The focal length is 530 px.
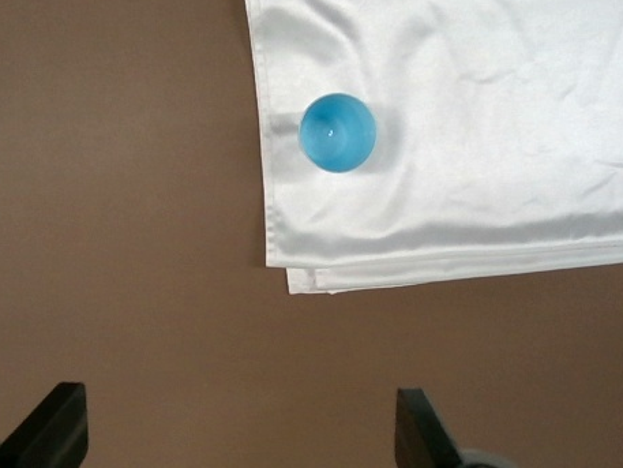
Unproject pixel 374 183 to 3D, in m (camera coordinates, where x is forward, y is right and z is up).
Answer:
(0.597, 0.069, 0.057)

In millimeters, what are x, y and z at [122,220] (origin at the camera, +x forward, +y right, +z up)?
(594, -218, 16)

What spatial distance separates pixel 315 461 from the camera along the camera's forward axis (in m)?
0.648

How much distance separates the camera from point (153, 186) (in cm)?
59.0

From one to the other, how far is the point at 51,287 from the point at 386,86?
449mm

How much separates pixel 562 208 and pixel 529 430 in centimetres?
26.7

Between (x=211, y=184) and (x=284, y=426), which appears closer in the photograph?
(x=211, y=184)

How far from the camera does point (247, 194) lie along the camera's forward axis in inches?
23.48

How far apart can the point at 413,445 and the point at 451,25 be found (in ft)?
1.726

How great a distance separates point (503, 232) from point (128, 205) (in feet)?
1.398

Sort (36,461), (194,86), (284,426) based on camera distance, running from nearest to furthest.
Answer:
1. (36,461)
2. (194,86)
3. (284,426)

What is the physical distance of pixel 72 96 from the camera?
0.571 m

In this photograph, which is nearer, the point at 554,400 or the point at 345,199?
the point at 345,199

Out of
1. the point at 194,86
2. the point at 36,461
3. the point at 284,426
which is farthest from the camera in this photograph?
the point at 284,426

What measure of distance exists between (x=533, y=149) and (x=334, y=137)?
24.8cm

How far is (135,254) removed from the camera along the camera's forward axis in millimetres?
600

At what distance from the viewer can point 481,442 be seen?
0.653 m

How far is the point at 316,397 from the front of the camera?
635mm

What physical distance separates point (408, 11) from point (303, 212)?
0.810 feet

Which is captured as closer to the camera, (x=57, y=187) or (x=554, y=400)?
(x=57, y=187)

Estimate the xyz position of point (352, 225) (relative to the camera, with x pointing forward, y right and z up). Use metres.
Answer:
(0.600, 0.045, 0.010)

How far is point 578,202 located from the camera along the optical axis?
609mm

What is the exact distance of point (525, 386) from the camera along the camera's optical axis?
2.114 ft
